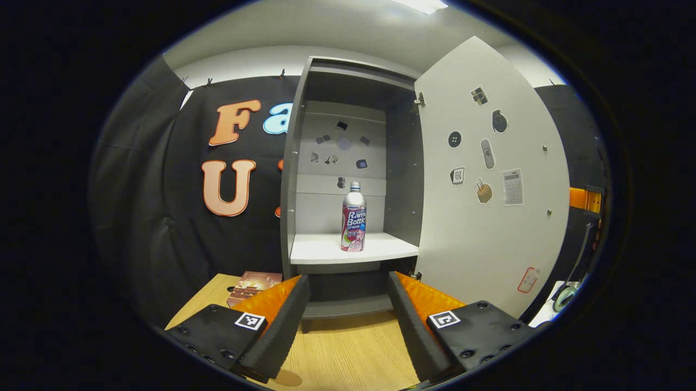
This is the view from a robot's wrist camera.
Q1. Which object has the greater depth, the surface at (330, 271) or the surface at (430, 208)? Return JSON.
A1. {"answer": "surface at (330, 271)"}

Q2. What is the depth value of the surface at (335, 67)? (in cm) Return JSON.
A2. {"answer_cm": 38.6}

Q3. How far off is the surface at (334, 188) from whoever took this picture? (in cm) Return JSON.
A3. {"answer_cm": 67.5}

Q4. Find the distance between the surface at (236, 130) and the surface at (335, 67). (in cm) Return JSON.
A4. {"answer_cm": 64.4}

